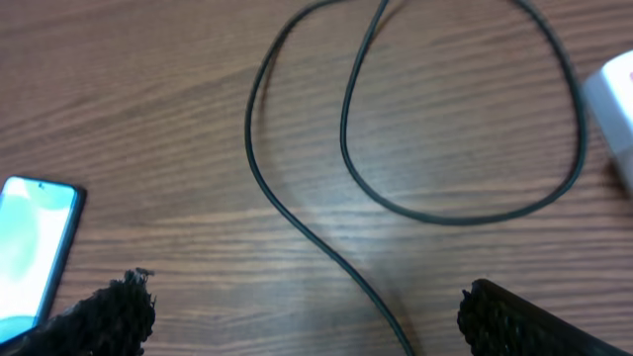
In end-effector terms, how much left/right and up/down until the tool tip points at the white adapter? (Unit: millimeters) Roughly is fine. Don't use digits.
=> One hundred eighty-one millimetres to the right, forty-two millimetres up.
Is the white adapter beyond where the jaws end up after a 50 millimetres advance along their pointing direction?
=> Yep.
